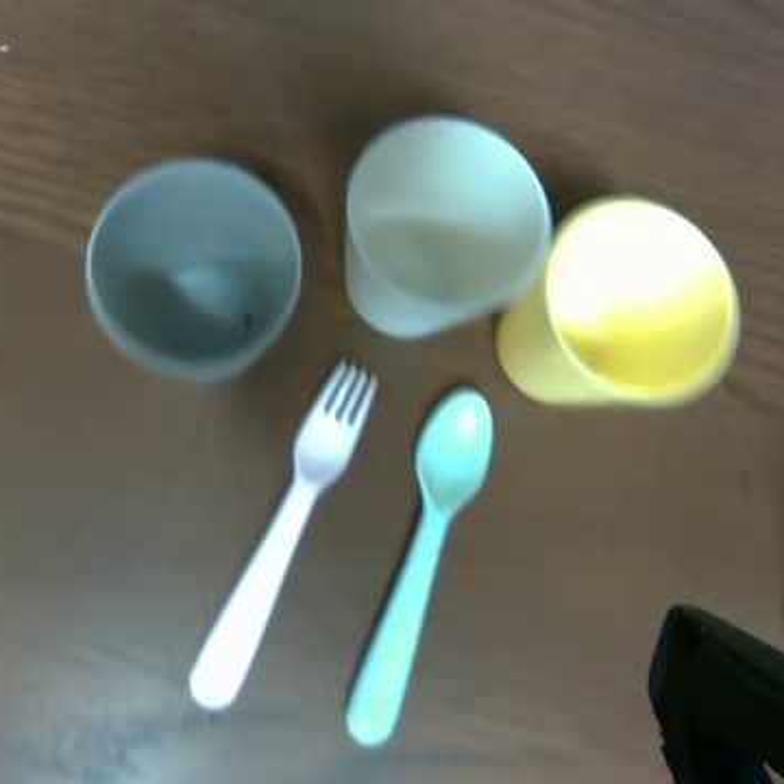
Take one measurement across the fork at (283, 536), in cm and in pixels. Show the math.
Physical size ~ 16.5 cm
Edge pixels: (207, 706), (359, 368)
Size in the image = sqrt((359 - 207)**2 + (706 - 368)**2) = 371 px
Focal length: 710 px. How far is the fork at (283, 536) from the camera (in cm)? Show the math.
Depth = focal length * physical size / size in the image = 710 * 16.5 / 371 = 31.6 cm
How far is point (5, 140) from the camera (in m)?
0.340
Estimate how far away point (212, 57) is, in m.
0.357
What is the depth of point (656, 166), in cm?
37.0
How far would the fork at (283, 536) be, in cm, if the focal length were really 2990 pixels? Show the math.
Depth = focal length * physical size / size in the image = 2990 * 16.5 / 371 = 133.0 cm
